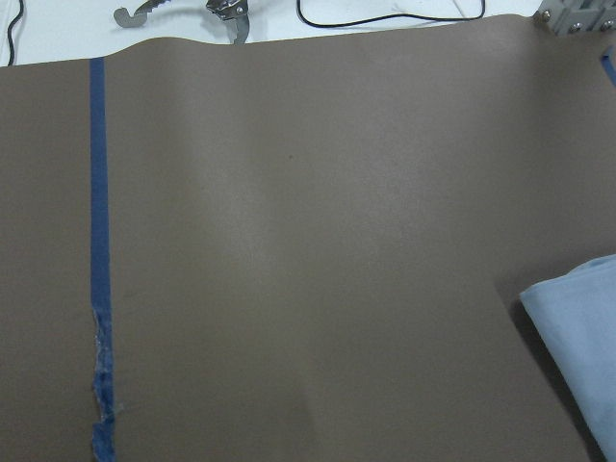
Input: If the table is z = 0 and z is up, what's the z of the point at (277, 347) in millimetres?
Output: 0 millimetres
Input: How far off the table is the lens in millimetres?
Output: 235 millimetres
